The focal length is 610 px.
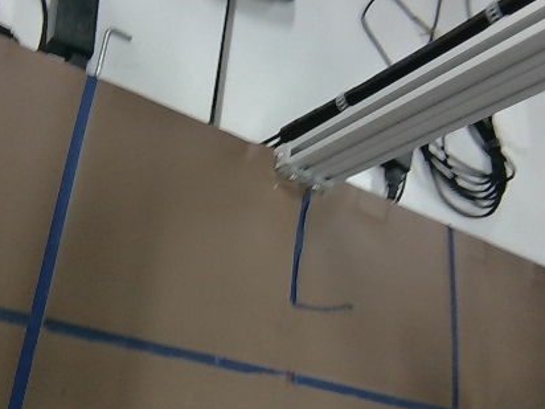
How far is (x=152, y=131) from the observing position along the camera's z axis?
0.571 metres

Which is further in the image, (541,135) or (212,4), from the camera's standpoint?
(541,135)

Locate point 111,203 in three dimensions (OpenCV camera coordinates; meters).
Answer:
(-0.140, -0.001, 0.526)

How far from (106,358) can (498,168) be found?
75.0 cm

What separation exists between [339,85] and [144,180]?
0.405 m

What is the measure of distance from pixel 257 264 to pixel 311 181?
0.109 m

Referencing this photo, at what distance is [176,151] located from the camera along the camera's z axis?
1.907 ft

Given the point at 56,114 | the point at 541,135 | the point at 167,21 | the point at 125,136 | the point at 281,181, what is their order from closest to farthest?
1. the point at 56,114
2. the point at 125,136
3. the point at 281,181
4. the point at 167,21
5. the point at 541,135

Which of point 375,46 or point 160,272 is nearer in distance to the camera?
point 160,272

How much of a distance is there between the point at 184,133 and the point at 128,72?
123 millimetres

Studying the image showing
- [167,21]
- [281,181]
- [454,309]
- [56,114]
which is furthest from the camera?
[454,309]

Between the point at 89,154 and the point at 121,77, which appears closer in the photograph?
the point at 89,154

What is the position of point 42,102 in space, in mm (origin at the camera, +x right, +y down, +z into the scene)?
(-195, -87, 512)

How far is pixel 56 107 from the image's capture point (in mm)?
518

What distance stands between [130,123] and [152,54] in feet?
0.519

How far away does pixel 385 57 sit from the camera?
953mm

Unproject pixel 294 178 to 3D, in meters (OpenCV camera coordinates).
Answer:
(0.022, -0.027, 0.646)

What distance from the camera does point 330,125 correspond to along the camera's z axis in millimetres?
583

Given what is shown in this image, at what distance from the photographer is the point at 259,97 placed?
0.772 meters

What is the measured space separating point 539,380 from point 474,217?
258mm

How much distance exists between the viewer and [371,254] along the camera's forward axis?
0.700 m

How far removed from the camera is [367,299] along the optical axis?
678 millimetres

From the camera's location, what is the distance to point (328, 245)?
0.666m
